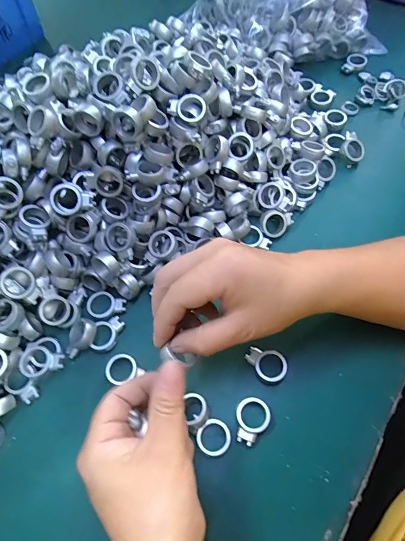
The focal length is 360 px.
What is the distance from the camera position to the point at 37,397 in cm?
29.8

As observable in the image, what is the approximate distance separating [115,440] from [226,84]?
30.9 centimetres

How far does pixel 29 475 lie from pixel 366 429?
0.859 feet

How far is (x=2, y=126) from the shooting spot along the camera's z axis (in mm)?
316

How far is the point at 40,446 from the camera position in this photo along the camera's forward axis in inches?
11.16

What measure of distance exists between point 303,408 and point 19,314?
241 mm

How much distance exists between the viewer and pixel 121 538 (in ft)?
0.622

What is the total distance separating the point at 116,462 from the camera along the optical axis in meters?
0.200

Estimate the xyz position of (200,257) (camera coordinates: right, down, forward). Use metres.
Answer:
(-0.001, -0.009, 0.237)

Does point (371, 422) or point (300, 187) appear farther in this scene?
point (300, 187)

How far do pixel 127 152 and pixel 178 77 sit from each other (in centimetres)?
8.3

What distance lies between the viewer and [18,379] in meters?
0.300

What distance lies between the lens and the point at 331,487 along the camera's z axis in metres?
0.263

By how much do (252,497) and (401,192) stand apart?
32.6 cm

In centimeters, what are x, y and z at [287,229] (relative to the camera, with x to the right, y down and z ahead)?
(8.5, -4.1, 36.1)

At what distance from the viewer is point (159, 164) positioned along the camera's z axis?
0.320m

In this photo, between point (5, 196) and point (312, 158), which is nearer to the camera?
point (5, 196)

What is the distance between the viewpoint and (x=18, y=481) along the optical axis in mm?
274

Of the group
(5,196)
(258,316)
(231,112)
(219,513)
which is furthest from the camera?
(231,112)

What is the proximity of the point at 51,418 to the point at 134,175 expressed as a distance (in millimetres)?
212

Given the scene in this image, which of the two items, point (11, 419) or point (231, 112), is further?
point (231, 112)

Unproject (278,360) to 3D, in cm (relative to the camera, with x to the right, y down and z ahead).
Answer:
(6.3, 7.4, 29.7)

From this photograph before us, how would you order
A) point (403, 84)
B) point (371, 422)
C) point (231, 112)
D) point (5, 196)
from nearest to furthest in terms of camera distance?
point (371, 422), point (5, 196), point (231, 112), point (403, 84)
